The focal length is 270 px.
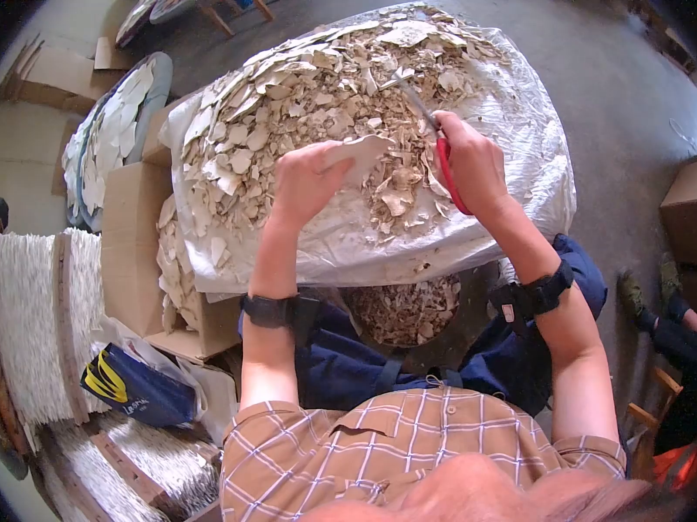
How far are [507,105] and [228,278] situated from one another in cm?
66.6

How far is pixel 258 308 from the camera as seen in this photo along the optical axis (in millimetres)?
301

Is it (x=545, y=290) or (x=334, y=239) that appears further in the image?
(x=334, y=239)

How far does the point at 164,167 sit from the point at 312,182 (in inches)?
33.81

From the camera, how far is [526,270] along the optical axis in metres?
0.232

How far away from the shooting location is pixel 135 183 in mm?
663

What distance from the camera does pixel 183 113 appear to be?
1.895 feet

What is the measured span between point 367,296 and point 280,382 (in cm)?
43.0

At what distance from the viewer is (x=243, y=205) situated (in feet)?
1.716

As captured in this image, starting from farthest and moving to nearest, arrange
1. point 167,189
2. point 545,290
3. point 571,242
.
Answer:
point 167,189 > point 571,242 > point 545,290

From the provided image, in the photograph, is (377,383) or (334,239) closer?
(377,383)

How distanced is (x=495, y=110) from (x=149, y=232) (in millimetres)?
1018

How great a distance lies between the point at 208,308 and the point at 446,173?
589mm

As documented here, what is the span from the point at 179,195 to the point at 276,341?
52.2cm

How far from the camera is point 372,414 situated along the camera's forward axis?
24.9cm

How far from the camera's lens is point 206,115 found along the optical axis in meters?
0.533

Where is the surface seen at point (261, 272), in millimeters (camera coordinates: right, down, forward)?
(-98, 12, 289)

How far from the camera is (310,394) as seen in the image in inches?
13.80

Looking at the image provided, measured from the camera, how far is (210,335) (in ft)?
1.917

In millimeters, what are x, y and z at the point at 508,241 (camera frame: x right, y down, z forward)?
(161, -22, 236)

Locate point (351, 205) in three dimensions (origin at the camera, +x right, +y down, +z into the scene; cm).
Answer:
(0.5, -9.7, 46.2)

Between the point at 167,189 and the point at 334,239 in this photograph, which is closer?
the point at 334,239

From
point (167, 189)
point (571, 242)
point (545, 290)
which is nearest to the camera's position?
point (545, 290)
